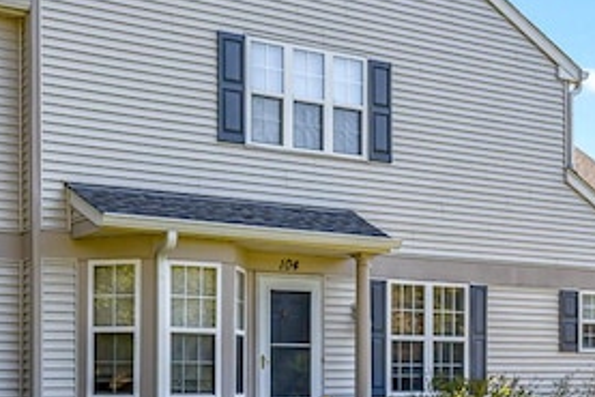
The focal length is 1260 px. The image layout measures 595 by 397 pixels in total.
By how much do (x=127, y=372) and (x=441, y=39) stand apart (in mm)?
7688

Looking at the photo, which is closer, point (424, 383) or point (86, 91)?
point (86, 91)

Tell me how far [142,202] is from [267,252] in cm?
224

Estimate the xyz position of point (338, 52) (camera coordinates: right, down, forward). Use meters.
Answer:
(0.59, -2.12, 18.25)

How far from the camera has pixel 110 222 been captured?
1443 centimetres

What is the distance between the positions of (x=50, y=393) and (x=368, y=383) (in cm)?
460

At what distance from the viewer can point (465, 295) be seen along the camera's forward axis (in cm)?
1971

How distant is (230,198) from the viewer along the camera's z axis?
1688cm

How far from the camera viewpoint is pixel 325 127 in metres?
18.0

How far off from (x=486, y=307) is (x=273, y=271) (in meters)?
4.32

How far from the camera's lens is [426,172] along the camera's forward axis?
19.3 m

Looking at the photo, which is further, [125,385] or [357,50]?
[357,50]

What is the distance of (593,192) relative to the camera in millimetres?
21372

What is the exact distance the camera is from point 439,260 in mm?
19352

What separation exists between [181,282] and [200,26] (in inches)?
141

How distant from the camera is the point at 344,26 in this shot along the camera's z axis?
18401 millimetres

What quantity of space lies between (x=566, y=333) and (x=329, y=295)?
5098 millimetres

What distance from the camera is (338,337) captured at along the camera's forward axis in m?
18.0

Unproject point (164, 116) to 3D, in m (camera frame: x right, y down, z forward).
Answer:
(-1.74, -1.07, 16.35)

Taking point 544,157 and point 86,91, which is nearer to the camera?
point 86,91

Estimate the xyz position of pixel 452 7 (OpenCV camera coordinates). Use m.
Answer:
(2.44, -3.02, 19.93)
